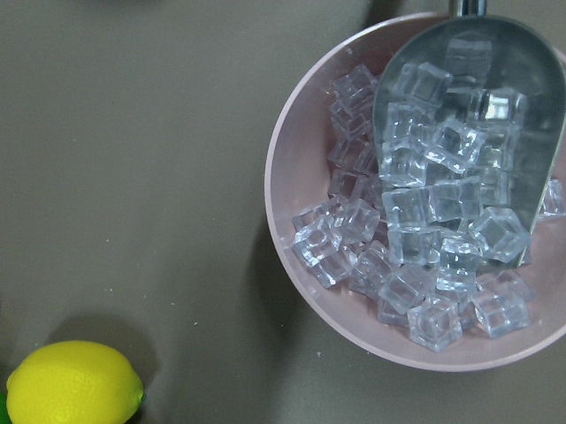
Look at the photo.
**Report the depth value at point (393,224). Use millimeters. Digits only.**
242

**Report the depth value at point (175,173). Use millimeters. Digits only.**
334

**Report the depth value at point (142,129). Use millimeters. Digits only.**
338

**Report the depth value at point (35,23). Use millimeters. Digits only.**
350

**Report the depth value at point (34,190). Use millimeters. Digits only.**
338

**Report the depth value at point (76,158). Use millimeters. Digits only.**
338

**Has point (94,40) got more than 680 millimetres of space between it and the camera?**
no

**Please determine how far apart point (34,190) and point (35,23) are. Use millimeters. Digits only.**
145

